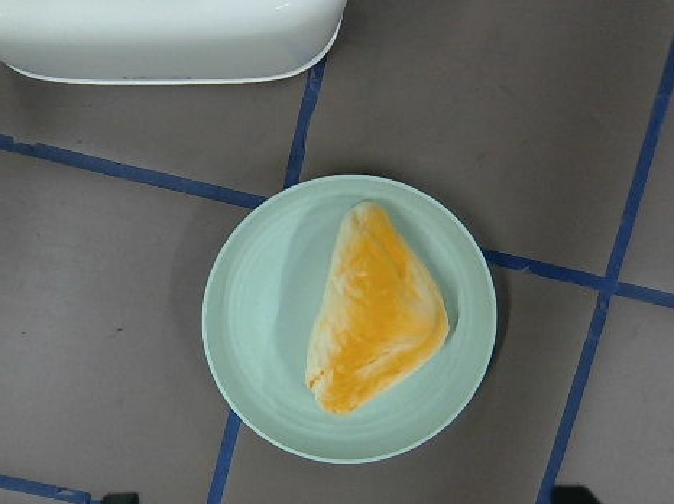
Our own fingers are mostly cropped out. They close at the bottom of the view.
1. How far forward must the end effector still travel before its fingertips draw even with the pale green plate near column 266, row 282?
30.5 cm
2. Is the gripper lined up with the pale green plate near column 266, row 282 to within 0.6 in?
nope
